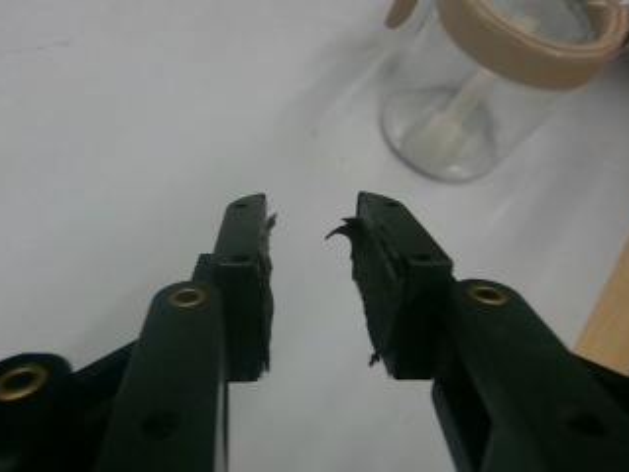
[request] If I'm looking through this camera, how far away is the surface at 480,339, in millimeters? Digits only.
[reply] 65
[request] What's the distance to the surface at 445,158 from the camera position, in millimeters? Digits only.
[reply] 243
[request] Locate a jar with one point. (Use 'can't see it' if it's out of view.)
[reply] 455,126
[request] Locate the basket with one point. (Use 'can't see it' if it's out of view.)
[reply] can't see it
